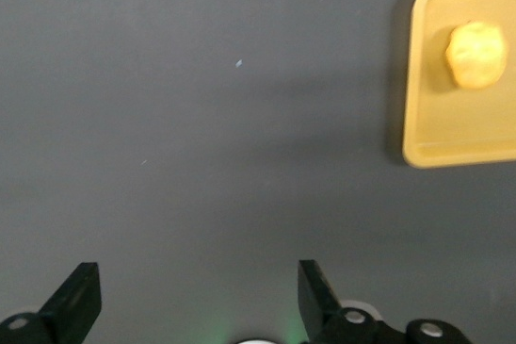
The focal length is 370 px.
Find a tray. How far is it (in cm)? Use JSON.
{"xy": [456, 125], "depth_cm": 55.4}
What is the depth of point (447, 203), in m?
0.61
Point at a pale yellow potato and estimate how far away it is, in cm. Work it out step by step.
Position in the image: (476, 51)
Opposite edges: (476, 22), (476, 88)
Apparent size = 88 - 22 = 66 px
True size ≈ 8.6 cm
Depth = focal length × true size / apparent size = 370 × 8.6 / 66 = 48.2 cm
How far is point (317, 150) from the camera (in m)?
0.58
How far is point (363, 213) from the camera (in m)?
0.62
